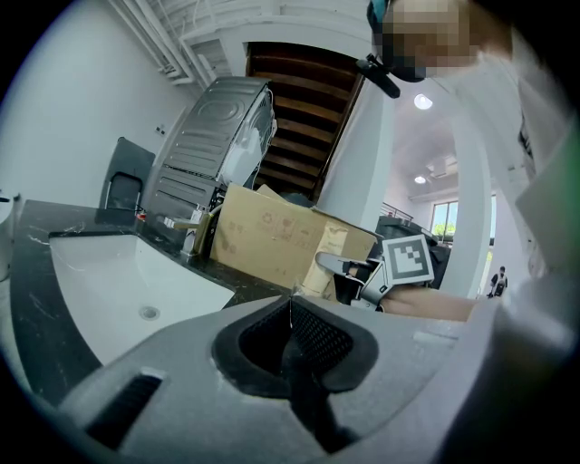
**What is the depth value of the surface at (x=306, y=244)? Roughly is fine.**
16 inches

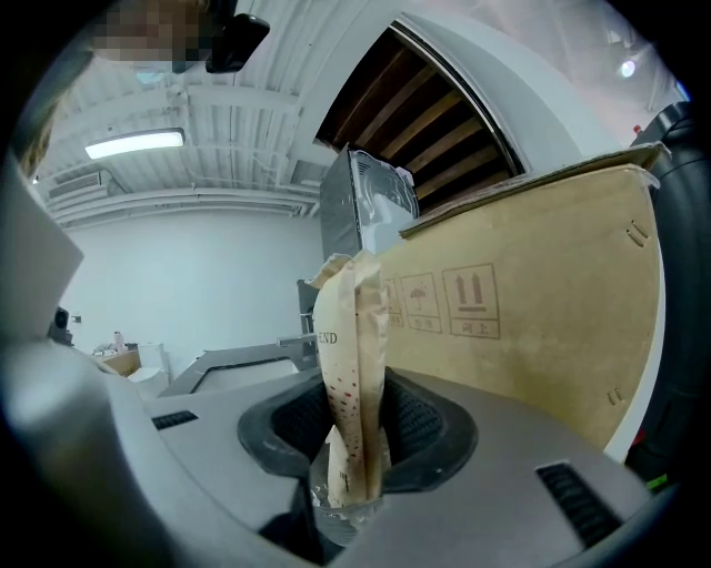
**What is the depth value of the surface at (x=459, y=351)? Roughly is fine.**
6 inches

